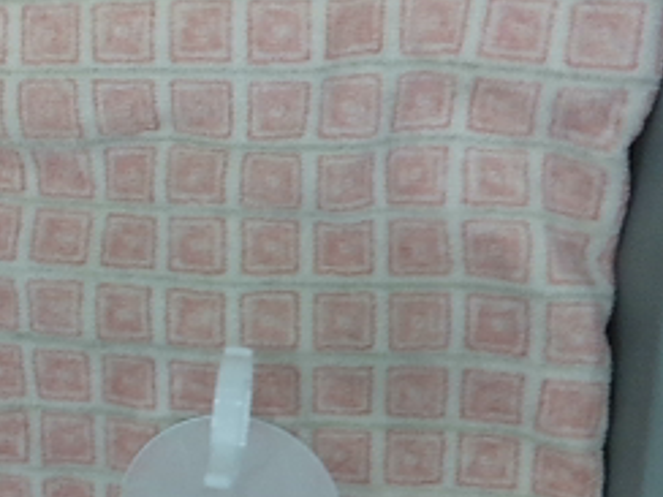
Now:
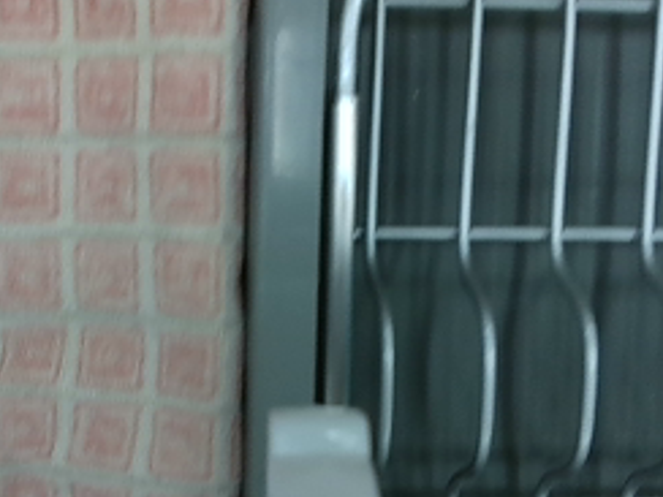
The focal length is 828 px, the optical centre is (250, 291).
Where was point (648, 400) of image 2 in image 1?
out of view
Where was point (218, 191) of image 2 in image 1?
out of view
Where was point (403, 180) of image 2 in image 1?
out of view
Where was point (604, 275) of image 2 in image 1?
out of view
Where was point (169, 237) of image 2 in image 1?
out of view
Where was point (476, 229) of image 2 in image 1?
out of view
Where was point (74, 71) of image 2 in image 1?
out of view
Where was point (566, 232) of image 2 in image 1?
out of view
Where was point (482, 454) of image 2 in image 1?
out of view
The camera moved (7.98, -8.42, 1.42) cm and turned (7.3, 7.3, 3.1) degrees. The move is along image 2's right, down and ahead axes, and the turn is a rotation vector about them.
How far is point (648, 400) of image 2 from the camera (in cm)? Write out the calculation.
In image 1: out of view, so can't triangulate
Estimated depth: about 30.4 cm
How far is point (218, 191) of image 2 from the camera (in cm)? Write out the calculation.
In image 1: out of view, so can't triangulate
Estimated depth: about 21.0 cm
